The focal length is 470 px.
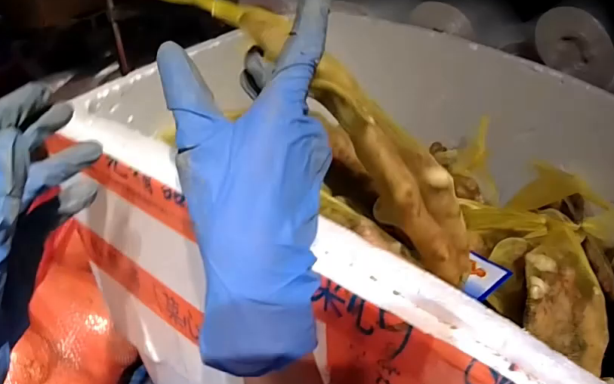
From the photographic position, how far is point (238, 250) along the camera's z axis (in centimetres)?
18.2

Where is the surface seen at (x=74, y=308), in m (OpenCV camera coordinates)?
(-0.374, 0.186, 0.667)

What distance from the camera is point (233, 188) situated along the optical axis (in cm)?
18.4

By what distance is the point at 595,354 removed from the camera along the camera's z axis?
272 mm

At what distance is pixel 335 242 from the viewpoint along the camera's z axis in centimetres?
23.6

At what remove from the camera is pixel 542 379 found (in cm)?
17.7

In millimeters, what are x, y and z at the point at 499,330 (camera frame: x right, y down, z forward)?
(91, 58, 193)

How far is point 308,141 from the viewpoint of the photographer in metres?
0.204

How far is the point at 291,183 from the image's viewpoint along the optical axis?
0.634ft

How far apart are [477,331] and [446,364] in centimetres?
2.1

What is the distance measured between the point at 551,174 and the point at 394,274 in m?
0.239

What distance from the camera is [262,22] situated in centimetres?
24.5

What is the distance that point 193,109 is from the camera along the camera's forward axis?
0.632 ft

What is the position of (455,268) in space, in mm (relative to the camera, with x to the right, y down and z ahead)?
(90, 42, 266)
